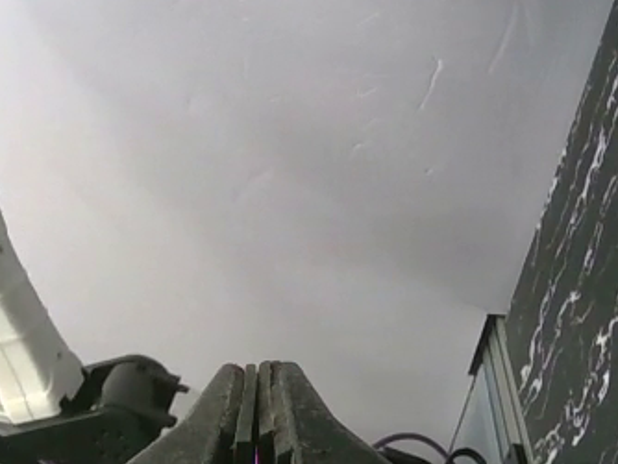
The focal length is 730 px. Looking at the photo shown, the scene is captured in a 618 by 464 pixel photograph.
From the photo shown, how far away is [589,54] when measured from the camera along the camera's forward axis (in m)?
0.741

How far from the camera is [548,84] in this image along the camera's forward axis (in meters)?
0.760

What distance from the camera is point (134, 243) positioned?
0.900 m

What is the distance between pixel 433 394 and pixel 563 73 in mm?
441

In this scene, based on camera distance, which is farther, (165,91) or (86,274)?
(86,274)

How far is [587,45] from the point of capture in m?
0.739

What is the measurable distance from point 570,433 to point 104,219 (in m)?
0.581

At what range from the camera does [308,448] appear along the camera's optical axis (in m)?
0.093

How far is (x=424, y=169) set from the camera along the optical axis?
32.10 inches

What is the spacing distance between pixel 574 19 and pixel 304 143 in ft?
0.974

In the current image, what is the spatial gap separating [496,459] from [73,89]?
2.033 ft

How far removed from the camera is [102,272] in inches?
36.45

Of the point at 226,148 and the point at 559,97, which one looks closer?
the point at 559,97

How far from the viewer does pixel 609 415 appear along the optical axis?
52.9 centimetres

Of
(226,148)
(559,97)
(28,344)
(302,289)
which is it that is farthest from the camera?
(302,289)

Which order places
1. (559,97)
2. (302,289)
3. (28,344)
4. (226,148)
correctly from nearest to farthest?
(28,344) < (559,97) < (226,148) < (302,289)

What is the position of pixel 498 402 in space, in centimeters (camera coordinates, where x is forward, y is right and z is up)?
(81.5, 21.2, -19.1)

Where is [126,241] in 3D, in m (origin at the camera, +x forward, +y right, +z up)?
(0.900, -0.228, -0.012)

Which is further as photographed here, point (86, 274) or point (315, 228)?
point (86, 274)

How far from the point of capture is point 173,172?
850mm

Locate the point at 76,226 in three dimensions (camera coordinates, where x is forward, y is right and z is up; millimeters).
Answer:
(898, -290, 7)

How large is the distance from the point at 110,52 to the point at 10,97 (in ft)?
0.452

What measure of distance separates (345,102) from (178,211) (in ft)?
0.788
